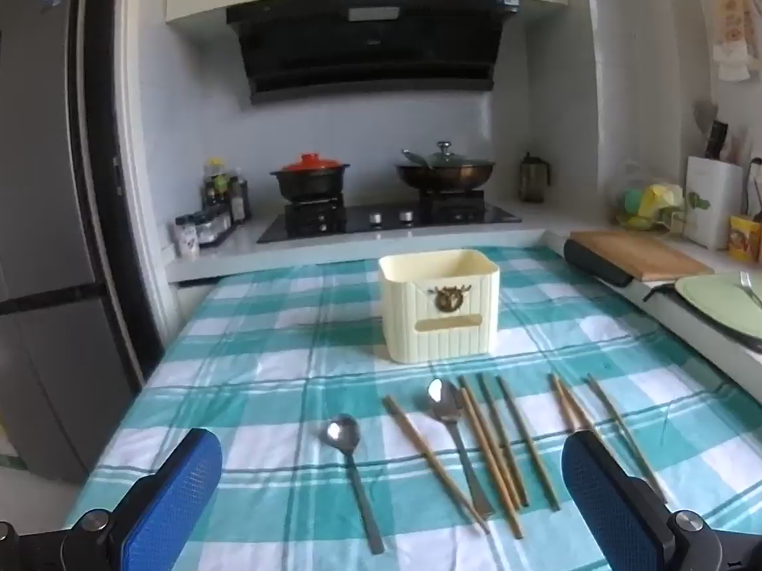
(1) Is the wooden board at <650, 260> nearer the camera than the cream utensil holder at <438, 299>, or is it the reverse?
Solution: the cream utensil holder
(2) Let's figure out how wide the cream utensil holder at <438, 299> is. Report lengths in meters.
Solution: approximately 0.162 m
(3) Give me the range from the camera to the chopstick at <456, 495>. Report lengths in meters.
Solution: approximately 0.351 m
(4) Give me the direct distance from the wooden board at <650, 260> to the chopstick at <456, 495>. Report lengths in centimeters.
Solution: approximately 65.1 cm
